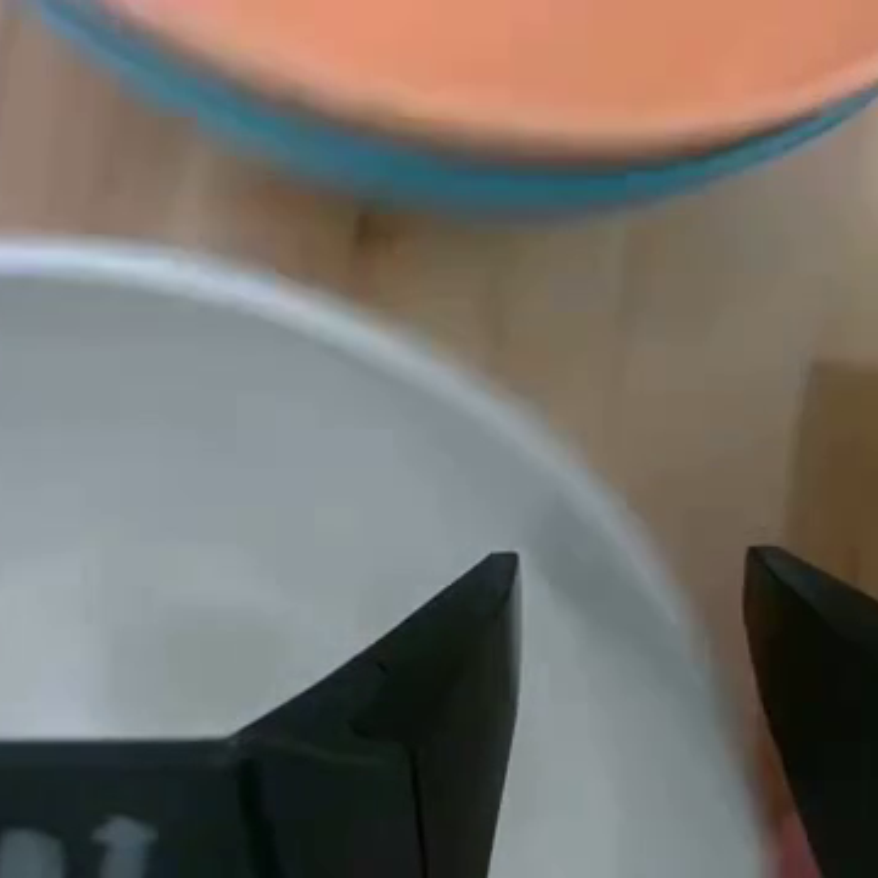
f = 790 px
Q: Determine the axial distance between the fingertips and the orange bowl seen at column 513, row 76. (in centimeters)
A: 7.9 cm more.
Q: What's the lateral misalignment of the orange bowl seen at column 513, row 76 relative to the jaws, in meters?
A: 0.019 m left to line up with the orange bowl seen at column 513, row 76.
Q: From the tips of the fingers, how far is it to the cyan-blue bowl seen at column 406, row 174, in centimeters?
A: It measures 6.0 cm.
